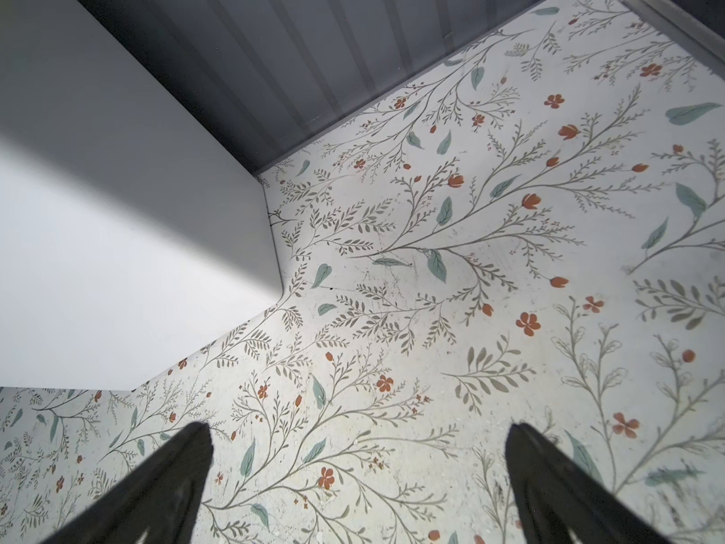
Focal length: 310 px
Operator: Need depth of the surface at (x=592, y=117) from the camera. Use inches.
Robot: 11.0 in
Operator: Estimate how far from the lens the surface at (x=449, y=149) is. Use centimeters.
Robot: 33.4 cm
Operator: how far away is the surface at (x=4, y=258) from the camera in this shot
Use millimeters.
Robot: 194 mm
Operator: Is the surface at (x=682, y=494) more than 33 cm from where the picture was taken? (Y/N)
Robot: N
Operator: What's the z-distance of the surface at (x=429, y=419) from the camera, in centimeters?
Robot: 24.9 cm
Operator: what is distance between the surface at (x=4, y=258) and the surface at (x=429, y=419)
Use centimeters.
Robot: 31.5 cm
